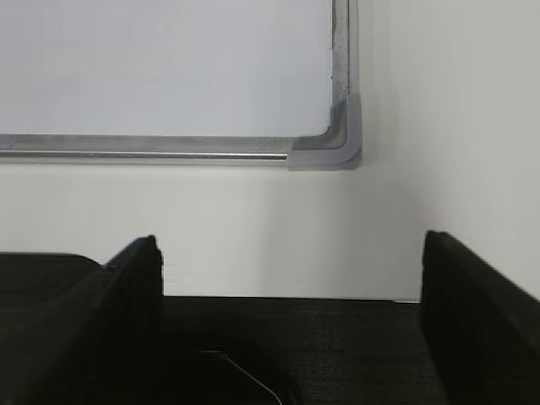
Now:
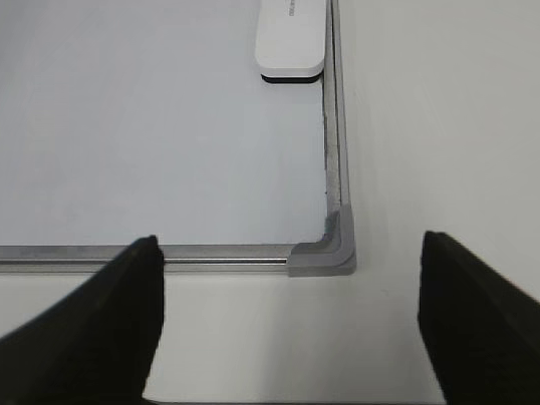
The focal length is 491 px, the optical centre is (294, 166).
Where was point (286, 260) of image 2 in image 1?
[286, 156]
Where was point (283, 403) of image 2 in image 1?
[284, 298]
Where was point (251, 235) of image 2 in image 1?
[248, 125]
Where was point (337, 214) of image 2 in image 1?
[344, 103]
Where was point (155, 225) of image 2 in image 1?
[141, 111]
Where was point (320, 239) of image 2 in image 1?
[324, 132]
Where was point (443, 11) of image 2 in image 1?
out of view
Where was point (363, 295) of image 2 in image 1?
[369, 192]
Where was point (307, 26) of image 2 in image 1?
out of view
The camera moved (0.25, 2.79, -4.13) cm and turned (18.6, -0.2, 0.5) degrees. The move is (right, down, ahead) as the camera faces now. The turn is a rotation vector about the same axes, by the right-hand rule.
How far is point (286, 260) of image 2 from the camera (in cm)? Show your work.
Match in image 1: (286, 156)
Lens distortion: small
Without the rotation = (286, 156) rotated by (-18.6, 0.2, -0.5) degrees = (288, 320)
Parallax in y = 320 - 260 = 60 px
Pixels from centre = 320 - 166 = 154 px
Depth = (focal length * move down - pixels from centre * move ahead) / parallax = (491 * 2.79 - 154 * (-4.13)) / 60 = (1369.89 - (-636.02)) / 60 = 2005.91 / 60 = 33.4 cm
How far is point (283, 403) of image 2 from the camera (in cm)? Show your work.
Match in image 1: (284, 298)
Lens distortion: small
Without the rotation = (284, 298) rotated by (-18.6, 0.2, -0.5) degrees = (286, 493)
Parallax in y = 493 - 403 = 90 px
Pixels from centre = 493 - 166 = 327 px
Depth = (focal length * move down - pixels from centre * move ahead) / parallax = (491 * 2.79 - 327 * (-4.13)) / 90 = (1369.89 - (-1350.51)) / 90 = 2720.4 / 90 = 30.2 cm
